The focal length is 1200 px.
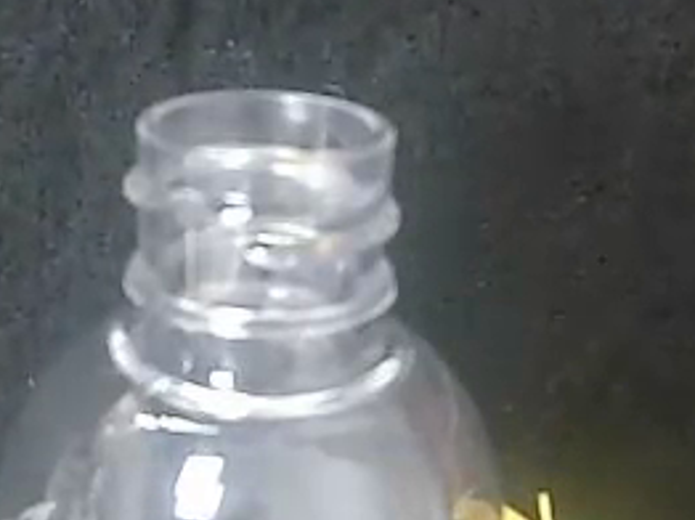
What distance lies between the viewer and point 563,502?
17.3 centimetres

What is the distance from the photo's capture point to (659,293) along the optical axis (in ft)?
0.572

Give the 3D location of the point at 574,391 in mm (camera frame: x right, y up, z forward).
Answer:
(32, -19, 173)

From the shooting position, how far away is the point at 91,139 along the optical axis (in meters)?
0.171

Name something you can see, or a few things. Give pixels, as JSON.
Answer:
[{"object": "bottle", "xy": [263, 319]}]

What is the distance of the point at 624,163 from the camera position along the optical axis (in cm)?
17.5

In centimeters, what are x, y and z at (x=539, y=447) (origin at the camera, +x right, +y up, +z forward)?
(2.7, -2.7, 17.3)

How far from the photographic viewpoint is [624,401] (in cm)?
17.4

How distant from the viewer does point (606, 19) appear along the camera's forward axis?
17.5 centimetres

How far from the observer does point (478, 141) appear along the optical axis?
17.4 cm

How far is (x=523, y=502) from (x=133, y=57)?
0.084 metres

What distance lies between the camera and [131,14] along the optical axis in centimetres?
17.1
